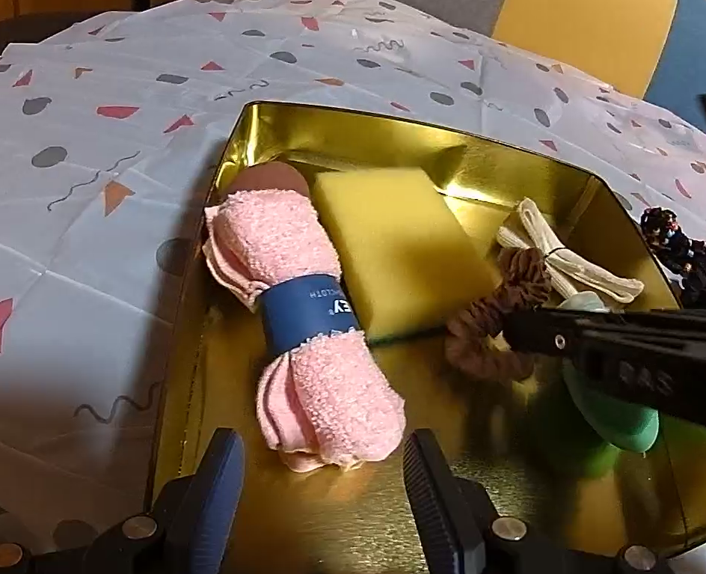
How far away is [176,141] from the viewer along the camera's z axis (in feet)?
1.036

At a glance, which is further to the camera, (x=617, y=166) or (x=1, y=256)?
(x=617, y=166)

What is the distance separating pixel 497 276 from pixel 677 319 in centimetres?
12.7

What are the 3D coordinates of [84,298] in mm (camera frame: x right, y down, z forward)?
(-137, 4, 207)

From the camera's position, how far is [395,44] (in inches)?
22.05

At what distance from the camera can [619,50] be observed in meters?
0.815

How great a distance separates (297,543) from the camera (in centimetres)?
15.8

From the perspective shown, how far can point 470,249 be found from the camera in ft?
0.800

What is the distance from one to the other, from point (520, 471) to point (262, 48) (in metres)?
0.493

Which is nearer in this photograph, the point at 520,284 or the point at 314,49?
the point at 520,284

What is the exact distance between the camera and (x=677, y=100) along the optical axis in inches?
32.39

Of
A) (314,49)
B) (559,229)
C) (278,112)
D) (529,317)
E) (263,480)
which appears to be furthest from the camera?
(314,49)

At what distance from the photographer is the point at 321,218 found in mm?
243

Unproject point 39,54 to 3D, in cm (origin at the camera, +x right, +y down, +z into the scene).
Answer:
(-35.5, -28.0, 39.1)

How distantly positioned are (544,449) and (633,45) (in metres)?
1.023

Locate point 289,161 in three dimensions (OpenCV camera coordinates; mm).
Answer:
(-44, -90, 317)

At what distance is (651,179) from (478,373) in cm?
53.7

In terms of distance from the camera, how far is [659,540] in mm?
184

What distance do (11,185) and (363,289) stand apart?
25.9 cm

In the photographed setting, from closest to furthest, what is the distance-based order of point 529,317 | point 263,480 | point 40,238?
point 263,480 → point 529,317 → point 40,238

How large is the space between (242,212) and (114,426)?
10.7 cm

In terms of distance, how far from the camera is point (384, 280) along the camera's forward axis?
0.714 ft

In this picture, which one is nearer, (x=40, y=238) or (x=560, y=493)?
(x=560, y=493)
